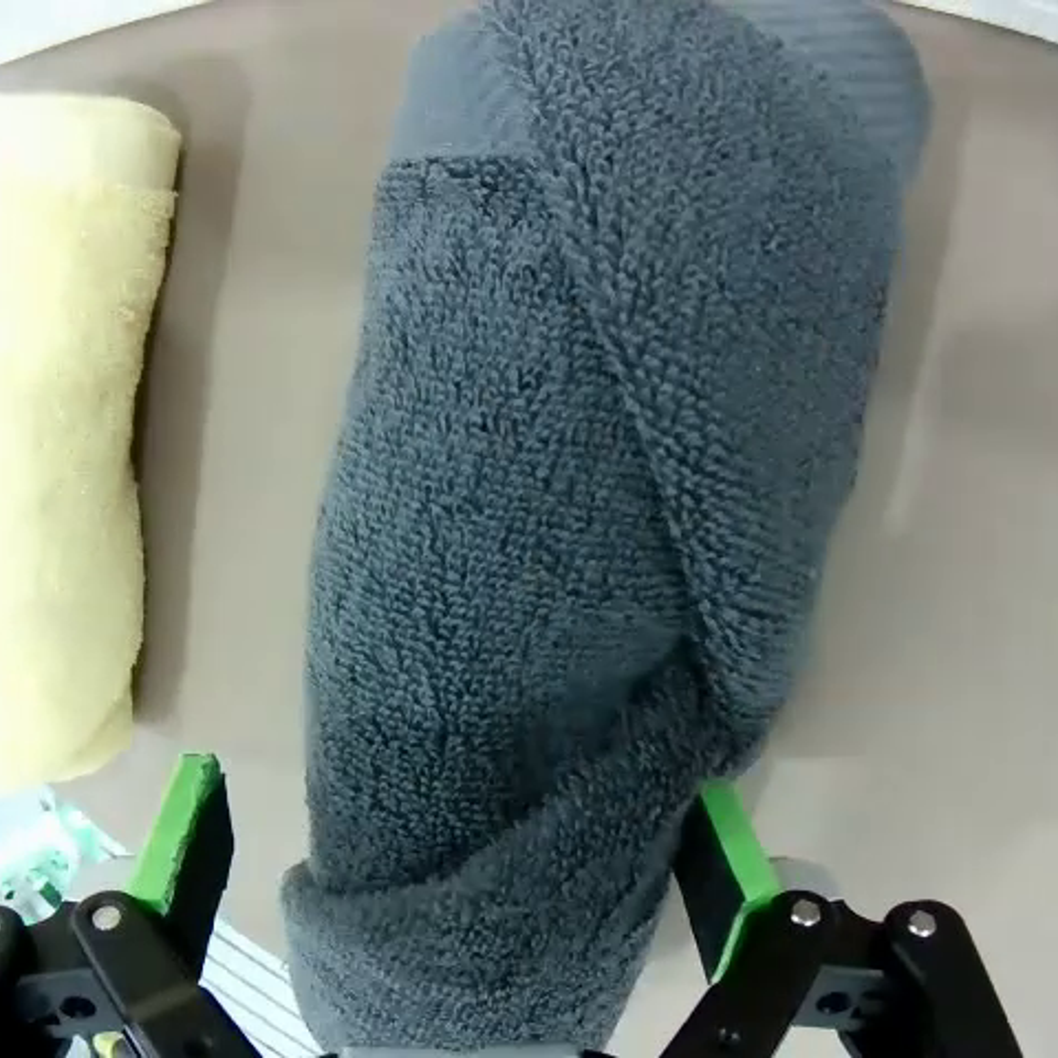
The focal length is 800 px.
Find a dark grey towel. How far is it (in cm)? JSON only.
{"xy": [589, 508], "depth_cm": 10.6}
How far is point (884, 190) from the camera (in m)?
0.09
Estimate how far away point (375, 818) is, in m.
0.13
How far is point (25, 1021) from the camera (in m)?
0.08
